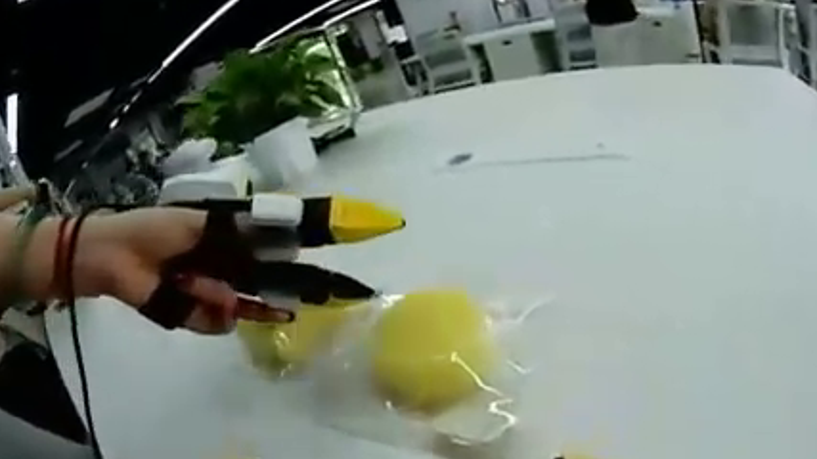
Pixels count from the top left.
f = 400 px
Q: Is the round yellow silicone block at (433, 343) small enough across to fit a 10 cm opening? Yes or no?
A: yes
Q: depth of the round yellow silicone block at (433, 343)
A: 24.5 cm
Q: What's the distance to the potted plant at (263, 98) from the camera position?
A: 72.6 cm
